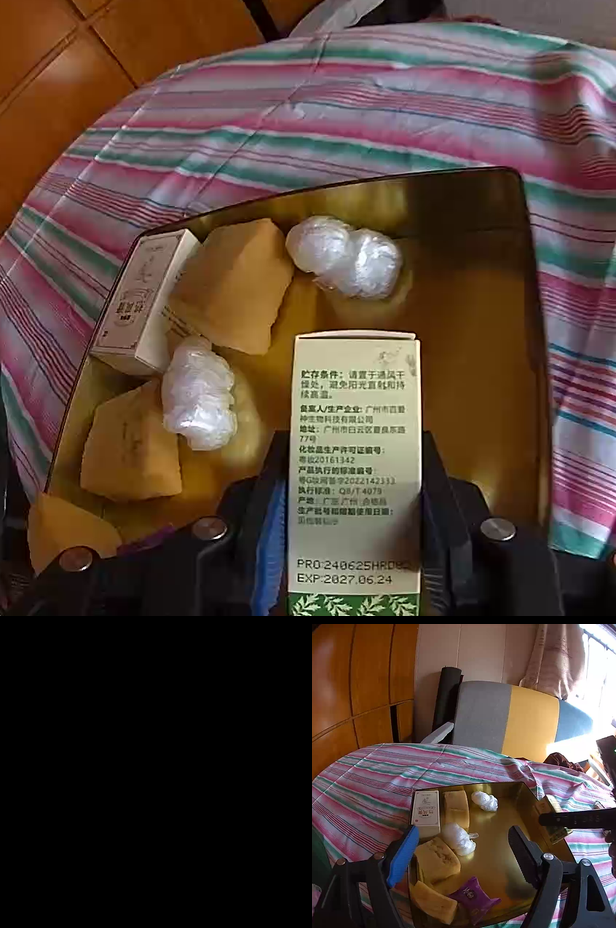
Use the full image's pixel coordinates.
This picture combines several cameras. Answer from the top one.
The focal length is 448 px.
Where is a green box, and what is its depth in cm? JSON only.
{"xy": [353, 471], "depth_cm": 9.6}
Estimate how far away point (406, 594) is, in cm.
8.8
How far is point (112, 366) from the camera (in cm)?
28.2
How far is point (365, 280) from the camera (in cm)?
25.5
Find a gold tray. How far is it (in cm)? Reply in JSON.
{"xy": [507, 325], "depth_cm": 22.8}
